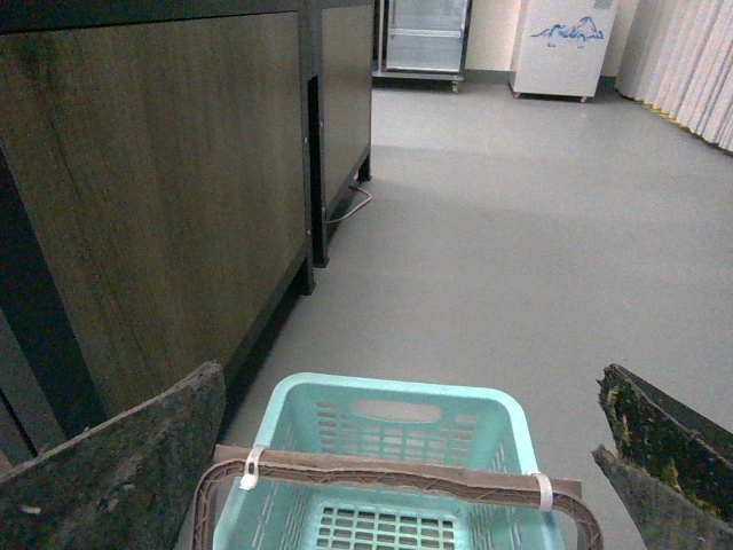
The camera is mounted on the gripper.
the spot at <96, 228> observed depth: 14.0 in
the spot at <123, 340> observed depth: 15.7 in
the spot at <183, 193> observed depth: 19.1 in
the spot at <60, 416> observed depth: 13.1 in
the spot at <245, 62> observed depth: 24.1 in
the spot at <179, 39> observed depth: 17.7 in
